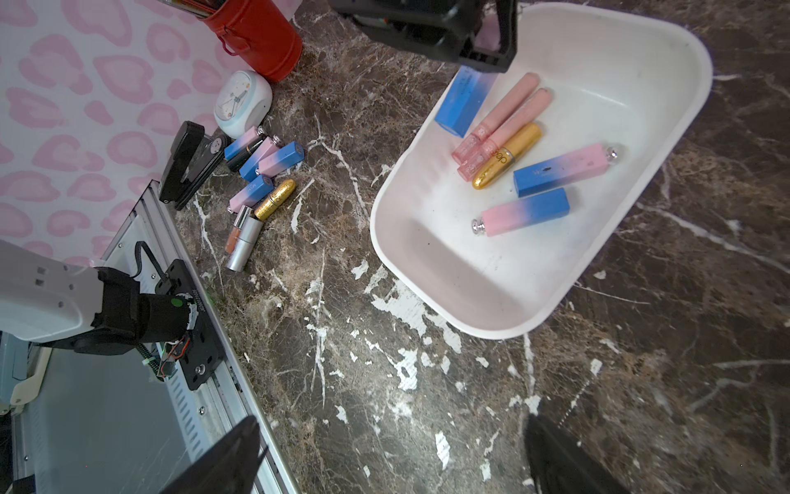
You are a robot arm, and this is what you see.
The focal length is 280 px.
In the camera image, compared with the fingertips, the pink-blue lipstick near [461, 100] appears higher.
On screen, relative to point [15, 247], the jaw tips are lower.
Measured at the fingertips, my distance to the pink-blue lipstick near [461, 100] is 0.201m.
